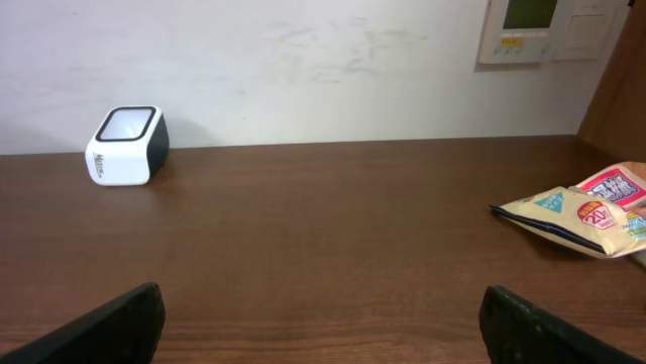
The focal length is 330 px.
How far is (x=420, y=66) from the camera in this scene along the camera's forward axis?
1.904ft

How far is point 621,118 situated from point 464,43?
311mm

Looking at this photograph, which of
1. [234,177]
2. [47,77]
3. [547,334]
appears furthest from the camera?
[47,77]

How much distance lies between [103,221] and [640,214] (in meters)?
0.627

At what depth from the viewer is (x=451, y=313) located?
0.291m

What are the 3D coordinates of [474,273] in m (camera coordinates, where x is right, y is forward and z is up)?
(0.158, 0.333, -0.095)

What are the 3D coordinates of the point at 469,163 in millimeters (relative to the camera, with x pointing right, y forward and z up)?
(254, 553, 30)

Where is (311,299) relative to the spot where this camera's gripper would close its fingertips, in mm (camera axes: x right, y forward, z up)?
(-8, 213, -77)

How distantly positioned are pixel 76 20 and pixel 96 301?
1.497 feet

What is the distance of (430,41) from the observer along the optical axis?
0.562m

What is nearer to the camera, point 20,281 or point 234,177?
point 20,281

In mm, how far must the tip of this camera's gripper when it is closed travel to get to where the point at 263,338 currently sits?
208

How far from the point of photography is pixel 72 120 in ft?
1.928

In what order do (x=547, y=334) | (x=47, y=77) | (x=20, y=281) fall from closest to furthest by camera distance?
(x=547, y=334)
(x=20, y=281)
(x=47, y=77)

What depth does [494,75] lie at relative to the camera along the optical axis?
23.43 inches

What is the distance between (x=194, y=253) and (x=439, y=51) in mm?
508

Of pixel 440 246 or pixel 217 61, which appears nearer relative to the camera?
pixel 440 246

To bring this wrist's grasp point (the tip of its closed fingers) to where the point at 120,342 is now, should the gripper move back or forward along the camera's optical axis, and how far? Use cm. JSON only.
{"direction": "back", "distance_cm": 1.8}

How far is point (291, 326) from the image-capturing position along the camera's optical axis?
282mm

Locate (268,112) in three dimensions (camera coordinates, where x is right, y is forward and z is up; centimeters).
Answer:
(-9.4, 60.4, 12.5)

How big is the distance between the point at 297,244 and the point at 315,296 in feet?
0.262

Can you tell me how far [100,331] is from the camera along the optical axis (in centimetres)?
6.9

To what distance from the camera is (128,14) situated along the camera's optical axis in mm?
514

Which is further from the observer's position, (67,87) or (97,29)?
(67,87)

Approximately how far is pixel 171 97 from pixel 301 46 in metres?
0.248

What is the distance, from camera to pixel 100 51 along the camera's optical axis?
0.536m

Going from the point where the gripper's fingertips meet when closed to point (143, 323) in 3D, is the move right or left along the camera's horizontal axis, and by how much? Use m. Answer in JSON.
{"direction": "left", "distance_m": 0.046}
